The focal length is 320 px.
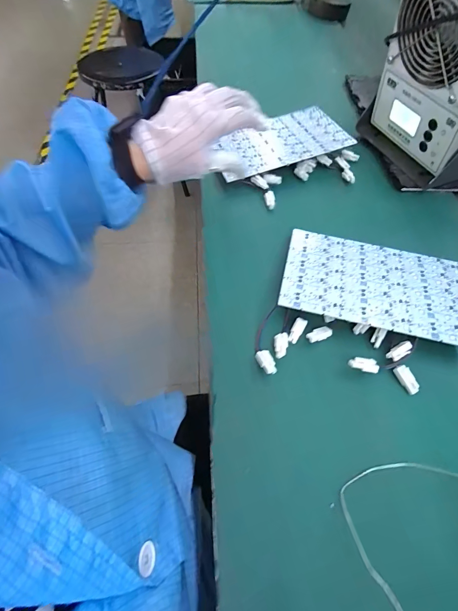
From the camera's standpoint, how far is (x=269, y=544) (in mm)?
275

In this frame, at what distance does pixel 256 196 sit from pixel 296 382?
0.823ft

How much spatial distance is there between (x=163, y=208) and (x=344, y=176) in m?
1.13

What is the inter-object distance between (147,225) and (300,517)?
52.16 inches

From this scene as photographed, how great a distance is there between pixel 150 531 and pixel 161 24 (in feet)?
7.79

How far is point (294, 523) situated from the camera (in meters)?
0.28

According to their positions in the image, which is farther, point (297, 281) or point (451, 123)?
point (451, 123)

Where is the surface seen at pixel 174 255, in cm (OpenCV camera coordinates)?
(-23.1, -22.1, 135.6)

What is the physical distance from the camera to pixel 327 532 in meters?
0.27

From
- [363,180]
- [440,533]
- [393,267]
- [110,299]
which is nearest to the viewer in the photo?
[440,533]

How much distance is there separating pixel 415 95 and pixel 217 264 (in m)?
0.35

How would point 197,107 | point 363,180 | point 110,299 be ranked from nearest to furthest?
point 197,107
point 363,180
point 110,299

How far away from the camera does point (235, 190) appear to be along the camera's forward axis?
42.8cm

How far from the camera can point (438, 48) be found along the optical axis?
0.33 metres

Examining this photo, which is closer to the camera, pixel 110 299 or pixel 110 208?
pixel 110 208

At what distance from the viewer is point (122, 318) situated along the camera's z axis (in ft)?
3.68

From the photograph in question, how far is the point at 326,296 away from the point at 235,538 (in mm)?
224

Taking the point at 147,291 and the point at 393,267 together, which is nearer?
the point at 393,267

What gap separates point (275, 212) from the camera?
438 millimetres

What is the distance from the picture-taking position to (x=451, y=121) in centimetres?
37.0

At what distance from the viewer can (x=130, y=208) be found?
322 millimetres

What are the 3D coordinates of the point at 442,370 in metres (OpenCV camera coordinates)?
(0.208, 0.061, 0.314)

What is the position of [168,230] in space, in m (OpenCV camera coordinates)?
(-0.269, -0.344, 1.415)
